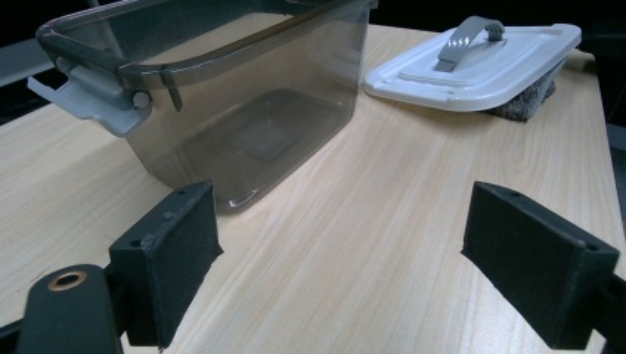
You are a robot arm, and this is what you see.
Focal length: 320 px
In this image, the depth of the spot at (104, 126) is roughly 16.5 cm.
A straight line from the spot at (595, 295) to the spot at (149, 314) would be 8.7 cm long.
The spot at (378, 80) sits 37.8 cm from the camera.
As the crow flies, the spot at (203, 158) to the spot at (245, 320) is 10.4 cm.
